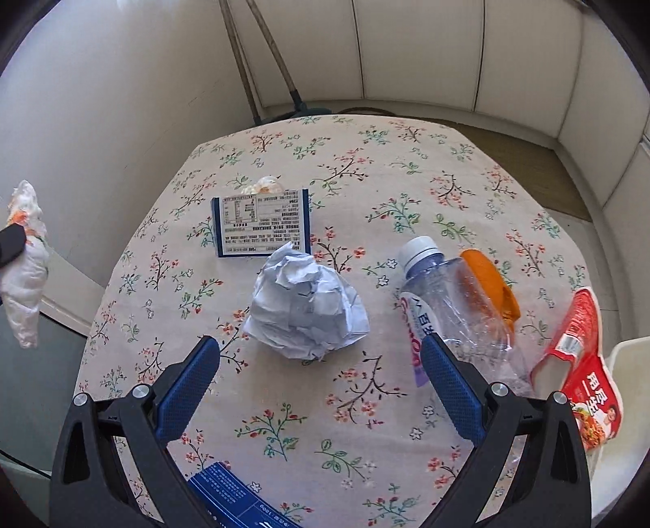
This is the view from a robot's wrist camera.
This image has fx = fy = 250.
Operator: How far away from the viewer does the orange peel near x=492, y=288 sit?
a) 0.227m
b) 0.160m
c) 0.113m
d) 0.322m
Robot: b
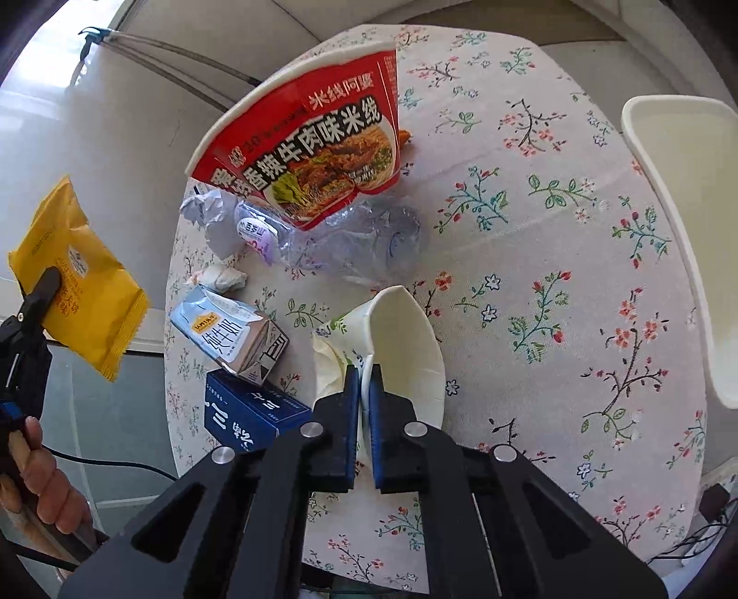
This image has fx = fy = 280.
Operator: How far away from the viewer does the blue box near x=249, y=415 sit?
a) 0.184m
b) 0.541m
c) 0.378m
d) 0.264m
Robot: a
